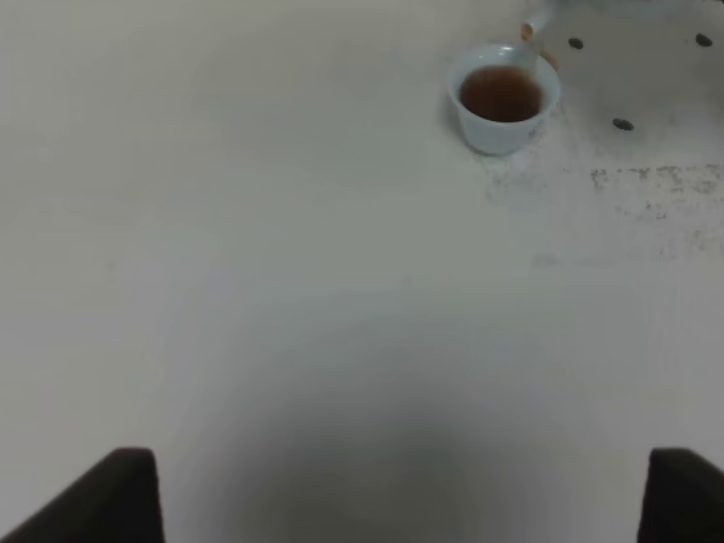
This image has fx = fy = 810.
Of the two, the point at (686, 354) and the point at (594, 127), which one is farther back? The point at (594, 127).
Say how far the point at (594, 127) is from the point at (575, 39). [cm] 7.2 centimeters.
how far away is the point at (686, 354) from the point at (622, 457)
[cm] 6.2 centimeters.
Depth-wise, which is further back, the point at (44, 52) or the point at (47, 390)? The point at (44, 52).
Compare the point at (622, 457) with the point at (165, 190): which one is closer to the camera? The point at (622, 457).
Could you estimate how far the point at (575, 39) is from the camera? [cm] 49.4 centimeters.
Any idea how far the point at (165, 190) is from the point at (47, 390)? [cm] 12.2 centimeters.
